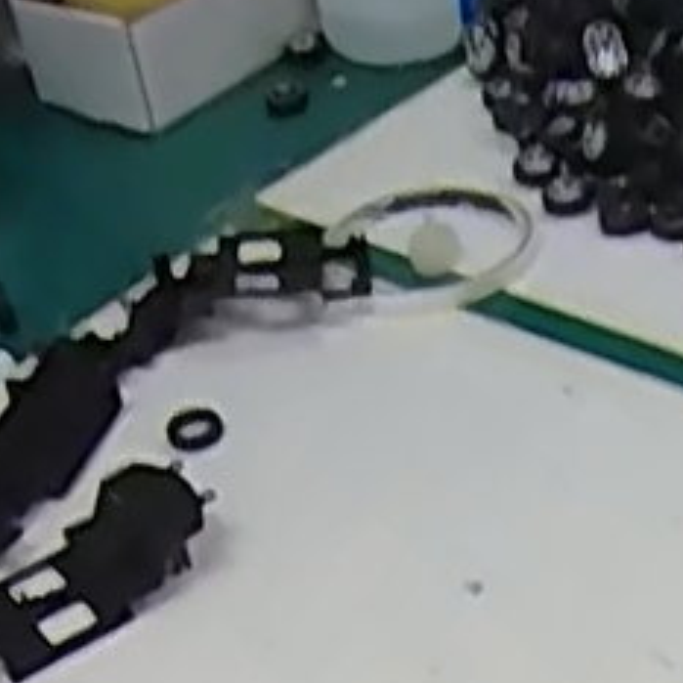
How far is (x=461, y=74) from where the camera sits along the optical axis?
770 millimetres

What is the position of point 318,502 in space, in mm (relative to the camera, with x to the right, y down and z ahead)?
(-8, 52, 533)

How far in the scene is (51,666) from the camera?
1.647 feet

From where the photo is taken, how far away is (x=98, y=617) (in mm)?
514

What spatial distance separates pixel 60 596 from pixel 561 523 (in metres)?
0.160

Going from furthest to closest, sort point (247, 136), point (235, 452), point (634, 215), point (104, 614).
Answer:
point (247, 136)
point (634, 215)
point (235, 452)
point (104, 614)

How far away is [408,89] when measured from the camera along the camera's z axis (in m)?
0.775

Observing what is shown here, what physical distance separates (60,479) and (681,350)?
22.1 cm

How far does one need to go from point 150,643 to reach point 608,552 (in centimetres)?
14.3

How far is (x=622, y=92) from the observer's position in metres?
0.678

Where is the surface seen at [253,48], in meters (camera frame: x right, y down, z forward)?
(-0.042, -0.141, 0.812)

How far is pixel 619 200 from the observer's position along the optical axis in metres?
0.652

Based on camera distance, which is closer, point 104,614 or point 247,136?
point 104,614

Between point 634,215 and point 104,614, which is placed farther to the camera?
point 634,215

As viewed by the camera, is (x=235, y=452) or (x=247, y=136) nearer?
(x=235, y=452)

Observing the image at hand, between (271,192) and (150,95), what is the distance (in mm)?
99

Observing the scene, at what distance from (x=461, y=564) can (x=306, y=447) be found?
8.1 cm

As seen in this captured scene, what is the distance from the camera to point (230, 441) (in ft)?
1.874

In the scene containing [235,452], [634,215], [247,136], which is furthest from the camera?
[247,136]

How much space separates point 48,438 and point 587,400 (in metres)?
0.189

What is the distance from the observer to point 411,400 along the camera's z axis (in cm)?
58.0

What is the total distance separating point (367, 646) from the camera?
0.478m

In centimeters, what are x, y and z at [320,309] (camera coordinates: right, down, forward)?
(-0.8, -1.2, 62.8)
